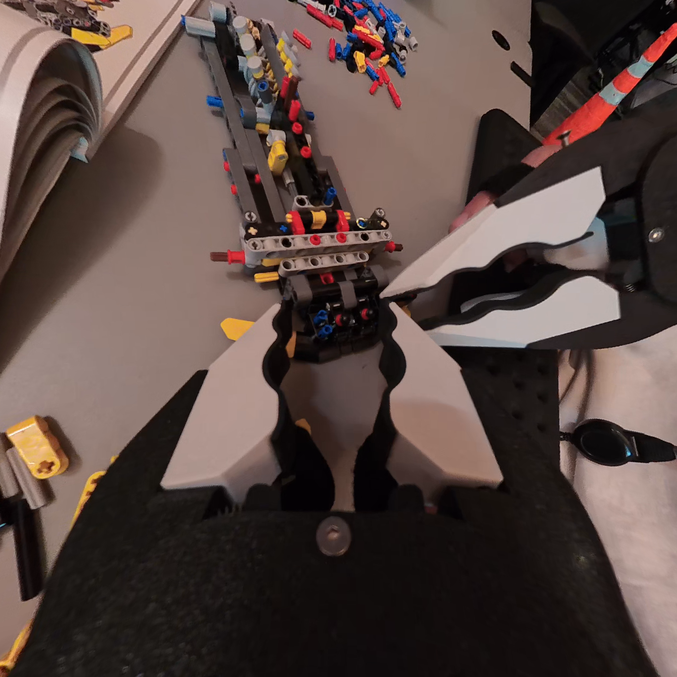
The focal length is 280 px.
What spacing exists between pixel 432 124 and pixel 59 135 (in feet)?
0.94

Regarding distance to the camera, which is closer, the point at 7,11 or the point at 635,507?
the point at 7,11

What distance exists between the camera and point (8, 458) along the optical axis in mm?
101

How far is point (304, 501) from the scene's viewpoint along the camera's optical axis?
13.8 centimetres

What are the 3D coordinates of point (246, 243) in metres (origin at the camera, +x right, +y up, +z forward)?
(-0.044, 0.046, 0.136)

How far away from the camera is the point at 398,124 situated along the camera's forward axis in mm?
256

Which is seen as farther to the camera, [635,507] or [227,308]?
[635,507]

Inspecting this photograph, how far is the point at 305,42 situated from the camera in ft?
0.76

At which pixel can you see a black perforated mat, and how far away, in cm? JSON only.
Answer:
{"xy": [513, 395], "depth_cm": 18.8}

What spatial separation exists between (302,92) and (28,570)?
0.994ft

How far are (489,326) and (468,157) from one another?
23.8cm

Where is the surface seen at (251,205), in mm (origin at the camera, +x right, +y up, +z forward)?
(-49, 75, 160)

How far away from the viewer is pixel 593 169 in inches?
4.59

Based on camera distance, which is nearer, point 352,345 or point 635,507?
point 352,345

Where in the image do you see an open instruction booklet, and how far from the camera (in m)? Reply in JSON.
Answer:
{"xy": [47, 91], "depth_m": 0.109}

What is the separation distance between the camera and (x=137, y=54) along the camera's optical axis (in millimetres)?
165

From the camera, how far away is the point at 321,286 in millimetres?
144

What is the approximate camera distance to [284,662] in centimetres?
3.7

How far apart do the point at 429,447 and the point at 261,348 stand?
0.06 meters
